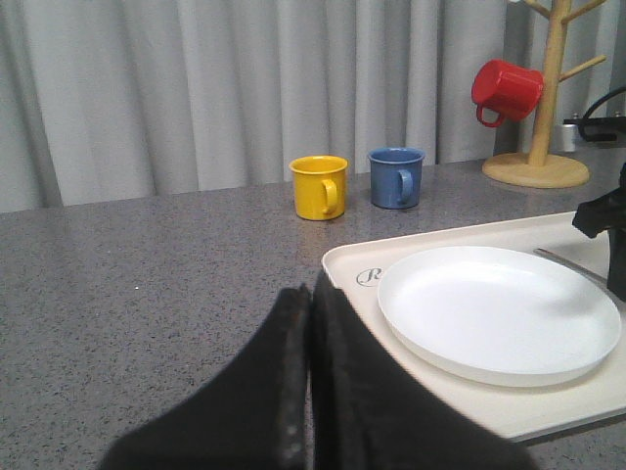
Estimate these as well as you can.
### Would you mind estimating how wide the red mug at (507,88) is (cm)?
9.6 centimetres

